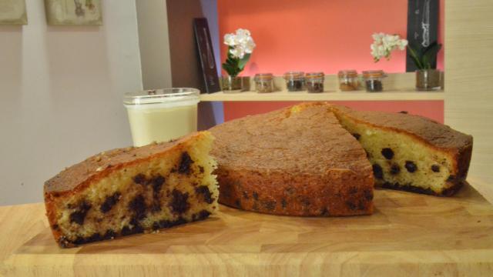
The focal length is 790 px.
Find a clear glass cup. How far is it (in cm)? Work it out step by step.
Position in the image: (162, 114)
Edges: (129, 121), (196, 106)
Apparent size = √((196 - 129)² + (121 - 106)²) = 69 px
Physical size ≈ 7.2 cm
Depth = focal length · physical size / apparent size = 790 · 7.2 / 69 = 82.4 cm
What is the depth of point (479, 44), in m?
1.06
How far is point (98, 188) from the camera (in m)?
0.63
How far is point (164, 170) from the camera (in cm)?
64.7
